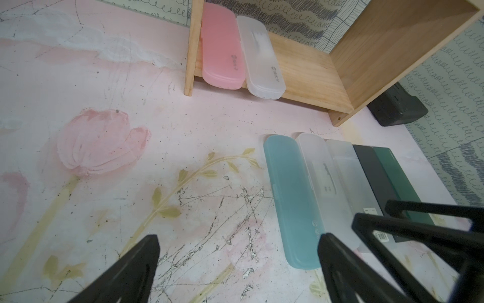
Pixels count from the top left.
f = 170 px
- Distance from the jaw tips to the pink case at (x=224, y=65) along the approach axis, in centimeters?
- Close to 25.5 cm.
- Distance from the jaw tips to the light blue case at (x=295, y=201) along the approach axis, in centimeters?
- Close to 16.2 cm.
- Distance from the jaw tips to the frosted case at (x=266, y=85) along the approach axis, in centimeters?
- Close to 25.6 cm.
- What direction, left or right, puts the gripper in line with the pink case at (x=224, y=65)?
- Left!
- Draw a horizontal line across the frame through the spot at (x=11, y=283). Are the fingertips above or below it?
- The fingertips appear above the spot at (x=11, y=283) in the frame.
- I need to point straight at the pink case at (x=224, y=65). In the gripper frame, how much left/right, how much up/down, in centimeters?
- Shift 2.4 cm left and 7.3 cm up.
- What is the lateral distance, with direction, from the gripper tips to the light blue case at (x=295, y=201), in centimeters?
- 9.8 cm right or so.
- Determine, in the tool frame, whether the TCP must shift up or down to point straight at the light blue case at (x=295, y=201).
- Move down.
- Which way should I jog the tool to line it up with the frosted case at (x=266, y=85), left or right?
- Looks like right.
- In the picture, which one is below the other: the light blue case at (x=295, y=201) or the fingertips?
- In the picture, the fingertips are below the light blue case at (x=295, y=201).
